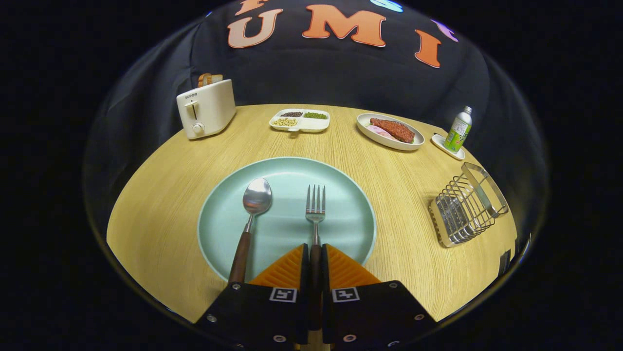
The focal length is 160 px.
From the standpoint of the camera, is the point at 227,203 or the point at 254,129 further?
the point at 254,129

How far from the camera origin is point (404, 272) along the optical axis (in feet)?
0.454

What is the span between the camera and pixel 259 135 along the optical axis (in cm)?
35.4

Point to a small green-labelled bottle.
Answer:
(458, 129)

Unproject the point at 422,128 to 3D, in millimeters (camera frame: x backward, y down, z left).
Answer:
(-495, -240, -421)

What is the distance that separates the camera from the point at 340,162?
0.946 feet

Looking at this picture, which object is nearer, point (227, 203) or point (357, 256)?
point (357, 256)

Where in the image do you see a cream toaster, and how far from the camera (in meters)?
[205,108], 0.280 meters

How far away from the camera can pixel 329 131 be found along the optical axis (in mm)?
383

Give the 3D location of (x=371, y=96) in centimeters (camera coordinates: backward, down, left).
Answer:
(-58.8, -44.1, -24.9)

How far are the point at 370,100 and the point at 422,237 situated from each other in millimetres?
677

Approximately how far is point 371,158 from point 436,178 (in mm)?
158

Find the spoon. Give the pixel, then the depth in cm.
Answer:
(249, 220), 16.8 cm

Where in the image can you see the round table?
(160, 214)

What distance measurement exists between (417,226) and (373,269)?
100 mm

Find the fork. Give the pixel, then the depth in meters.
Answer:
(315,220), 0.184 meters

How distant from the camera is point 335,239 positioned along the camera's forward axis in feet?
0.550

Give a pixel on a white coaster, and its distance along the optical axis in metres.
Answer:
[441,142], 0.408 metres

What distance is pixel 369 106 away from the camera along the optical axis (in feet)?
2.056

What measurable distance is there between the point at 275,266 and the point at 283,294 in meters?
0.039

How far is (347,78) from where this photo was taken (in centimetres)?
54.0

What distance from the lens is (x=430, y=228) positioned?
0.603 ft

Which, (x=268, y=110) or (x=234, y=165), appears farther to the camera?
(x=268, y=110)
